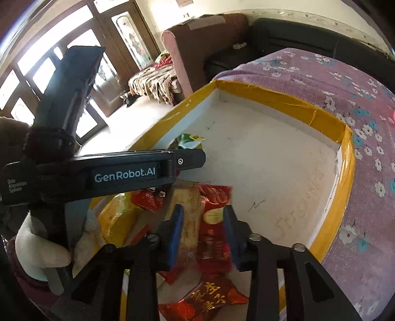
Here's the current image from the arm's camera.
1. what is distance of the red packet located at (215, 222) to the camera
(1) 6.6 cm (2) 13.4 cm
2
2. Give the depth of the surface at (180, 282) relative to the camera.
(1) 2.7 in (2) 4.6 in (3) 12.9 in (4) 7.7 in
2
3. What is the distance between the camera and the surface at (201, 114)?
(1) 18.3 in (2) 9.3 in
2
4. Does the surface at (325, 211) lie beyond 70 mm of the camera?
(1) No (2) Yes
2
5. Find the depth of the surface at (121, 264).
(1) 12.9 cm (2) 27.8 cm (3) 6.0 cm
3
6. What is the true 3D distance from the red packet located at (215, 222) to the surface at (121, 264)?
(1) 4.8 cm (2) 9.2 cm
2
